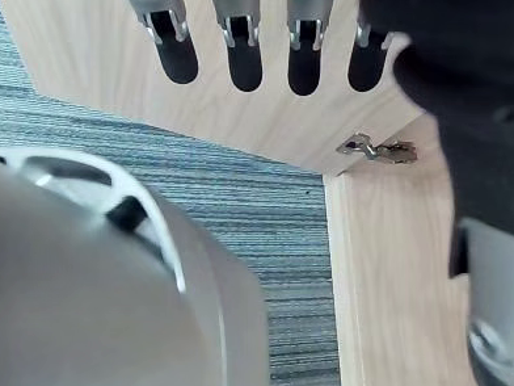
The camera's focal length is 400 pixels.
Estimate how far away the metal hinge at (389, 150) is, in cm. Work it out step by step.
True size ≈ 10.5 cm
Endpoints: (344, 142), (416, 156)
Size in pixels = √((416 - 344)² + (156 - 142)²) = 73 px
Distance from the camera = focal length · true size / size in pixels = 400 · 10.5 / 73 = 57.5 cm
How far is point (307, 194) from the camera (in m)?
0.670
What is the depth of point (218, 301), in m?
0.096
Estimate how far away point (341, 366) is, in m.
0.583
